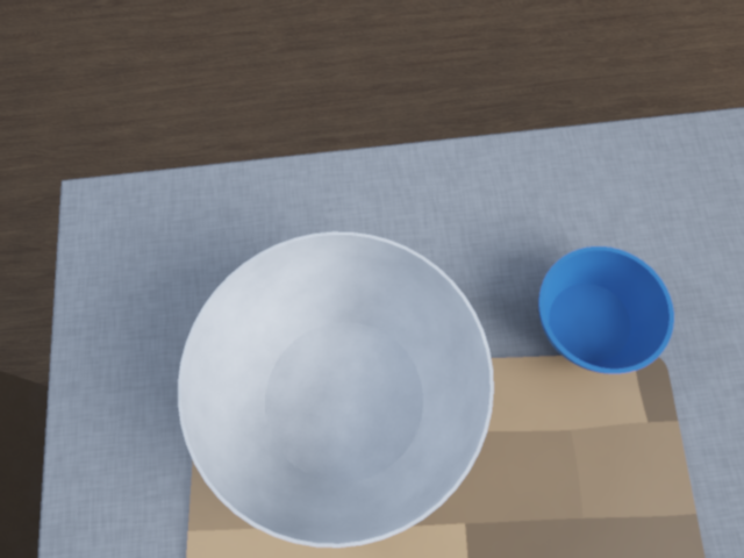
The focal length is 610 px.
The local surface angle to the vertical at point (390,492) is 34°.
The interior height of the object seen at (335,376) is 7.0 centimetres.
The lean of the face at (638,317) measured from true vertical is 25°.
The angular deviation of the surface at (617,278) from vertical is 23°.
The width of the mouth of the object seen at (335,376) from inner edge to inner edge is 14.3 centimetres.
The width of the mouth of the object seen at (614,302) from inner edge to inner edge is 6.9 centimetres.
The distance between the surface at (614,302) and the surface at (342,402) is 17.4 centimetres.
